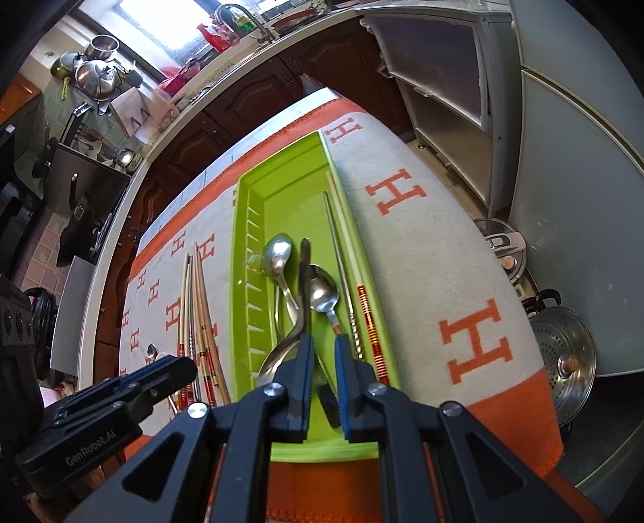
I'd like the distance from the camera to the surface at (x=149, y=402). [centimeters] A rough figure will do.
Answer:
10
What's farther from the viewpoint: the surface at (x=335, y=225) or the surface at (x=154, y=237)?
Answer:
surface at (x=154, y=237)
distance camera the surface at (x=471, y=328)
[centimeters] A rough figure will do.
Answer:
14
Tell me the distance between the camera and the surface at (x=475, y=409). [centimeters] A rough figure will do.
Answer:
12
What distance is the surface at (x=513, y=384) from the camera at (centimeters)? A rough figure will do.
Answer:
11
how far away is the surface at (x=436, y=392) from the camera in this shot
[centimeters] A rough figure will do.
Answer:
14
